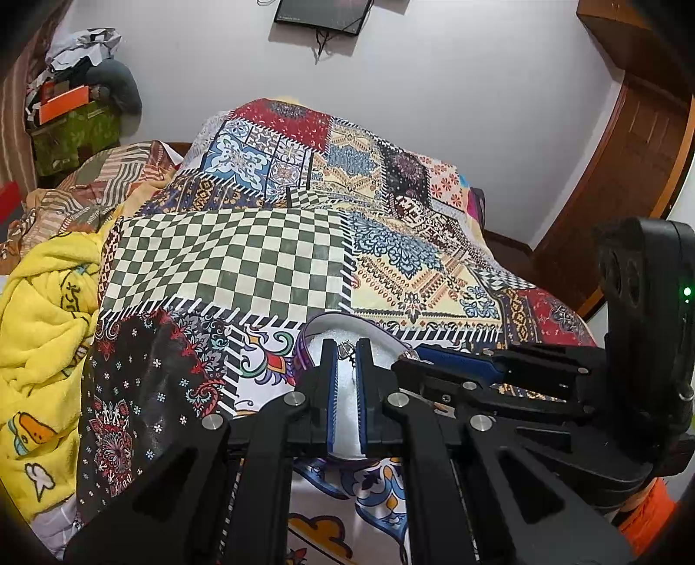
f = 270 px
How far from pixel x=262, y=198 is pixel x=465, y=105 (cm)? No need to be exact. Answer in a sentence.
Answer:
In the real scene, pixel x=465, y=105 and pixel x=262, y=198 are separated by 137 centimeters, point to point.
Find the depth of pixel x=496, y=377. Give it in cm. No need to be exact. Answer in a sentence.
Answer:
The camera is separated from pixel x=496, y=377 by 12 centimeters.
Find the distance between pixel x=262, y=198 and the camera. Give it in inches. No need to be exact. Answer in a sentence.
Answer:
Pixel x=262, y=198 sits 17 inches from the camera.
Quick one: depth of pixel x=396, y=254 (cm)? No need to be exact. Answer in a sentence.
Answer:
From the lens, pixel x=396, y=254 is about 26 centimeters away.
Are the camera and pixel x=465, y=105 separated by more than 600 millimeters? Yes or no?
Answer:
yes
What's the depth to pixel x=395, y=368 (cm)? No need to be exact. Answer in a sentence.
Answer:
From the viewpoint of this photo, pixel x=395, y=368 is 14 centimeters away.
